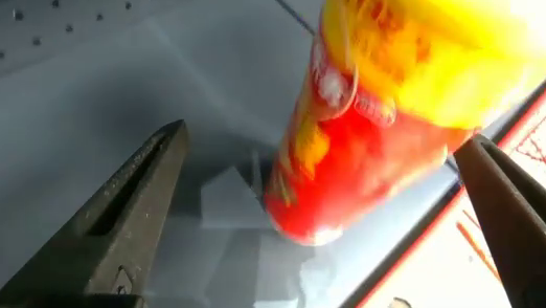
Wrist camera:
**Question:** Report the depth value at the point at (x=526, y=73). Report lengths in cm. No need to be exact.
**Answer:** 7 cm.

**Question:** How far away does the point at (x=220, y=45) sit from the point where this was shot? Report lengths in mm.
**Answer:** 313 mm.

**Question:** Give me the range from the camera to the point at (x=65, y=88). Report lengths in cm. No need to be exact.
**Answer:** 27 cm.

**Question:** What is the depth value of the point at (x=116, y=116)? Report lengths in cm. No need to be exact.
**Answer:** 27 cm.

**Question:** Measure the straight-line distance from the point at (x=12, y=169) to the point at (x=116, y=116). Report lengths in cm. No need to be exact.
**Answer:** 7 cm.

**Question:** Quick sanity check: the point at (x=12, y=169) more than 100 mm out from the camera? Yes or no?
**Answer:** Yes.

